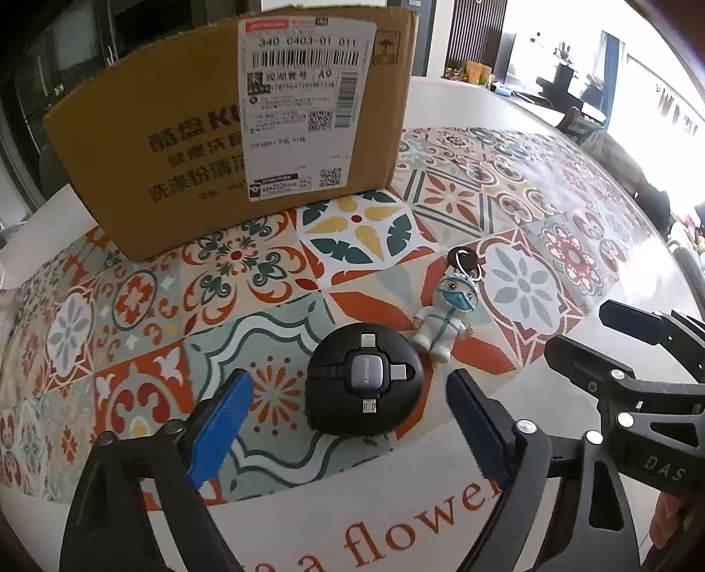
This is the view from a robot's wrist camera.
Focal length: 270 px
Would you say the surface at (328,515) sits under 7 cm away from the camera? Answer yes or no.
no
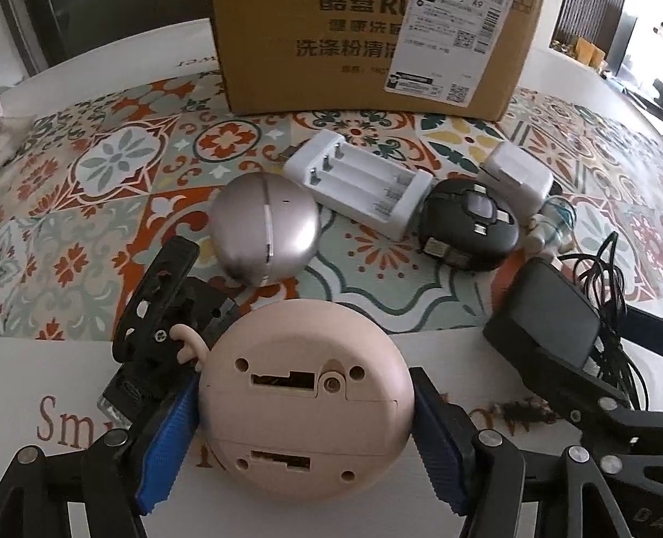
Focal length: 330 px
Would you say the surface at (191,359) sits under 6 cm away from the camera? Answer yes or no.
no
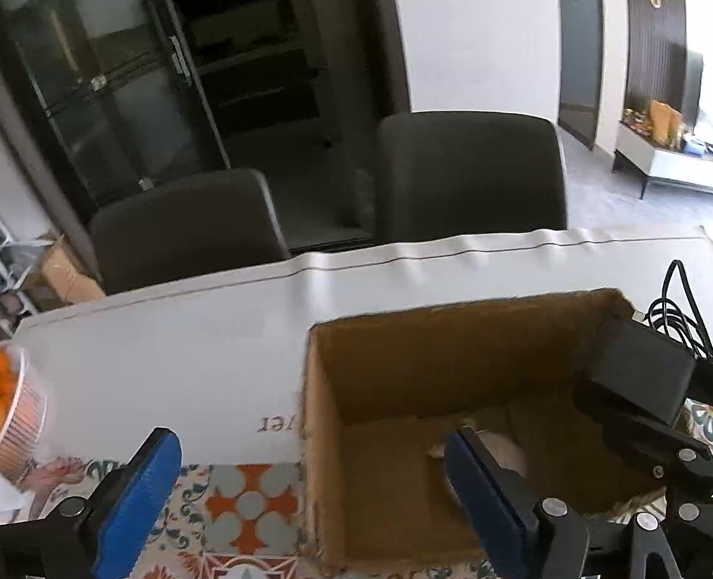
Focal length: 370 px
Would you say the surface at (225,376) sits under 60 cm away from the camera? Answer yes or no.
yes
